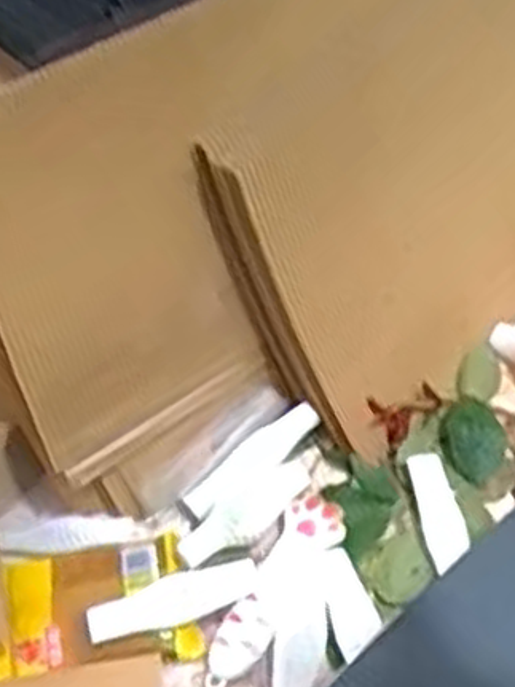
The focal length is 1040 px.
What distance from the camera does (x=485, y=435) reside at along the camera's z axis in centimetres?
62.7

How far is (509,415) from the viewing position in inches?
25.59

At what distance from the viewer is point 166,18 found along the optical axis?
1.599ft

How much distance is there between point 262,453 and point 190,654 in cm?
11.8

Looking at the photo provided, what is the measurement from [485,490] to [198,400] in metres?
0.18

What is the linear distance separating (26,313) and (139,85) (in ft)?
0.40

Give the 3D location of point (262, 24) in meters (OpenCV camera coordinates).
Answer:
(0.003, -0.169, 0.546)

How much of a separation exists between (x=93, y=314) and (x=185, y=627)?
7.10 inches

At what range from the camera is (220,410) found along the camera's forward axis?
61.9 cm

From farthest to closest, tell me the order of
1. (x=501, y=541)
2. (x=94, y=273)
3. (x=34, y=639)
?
(x=34, y=639) > (x=94, y=273) > (x=501, y=541)

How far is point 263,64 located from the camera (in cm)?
56.5

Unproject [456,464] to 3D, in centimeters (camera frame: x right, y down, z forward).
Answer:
(12.0, 7.3, 62.2)

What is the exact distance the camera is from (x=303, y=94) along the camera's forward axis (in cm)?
60.3

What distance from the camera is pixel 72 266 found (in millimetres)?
501

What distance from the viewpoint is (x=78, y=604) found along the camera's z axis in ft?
1.93

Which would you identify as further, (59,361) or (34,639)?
(34,639)

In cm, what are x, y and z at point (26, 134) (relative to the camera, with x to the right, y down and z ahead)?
(-9.6, -8.8, 44.4)

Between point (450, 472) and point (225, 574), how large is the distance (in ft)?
0.48

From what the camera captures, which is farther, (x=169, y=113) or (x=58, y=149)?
(x=169, y=113)

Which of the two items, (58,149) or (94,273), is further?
(94,273)

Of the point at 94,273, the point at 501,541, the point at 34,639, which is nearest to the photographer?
the point at 501,541

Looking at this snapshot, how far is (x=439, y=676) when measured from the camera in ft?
1.18

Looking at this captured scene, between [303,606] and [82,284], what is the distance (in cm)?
21.3
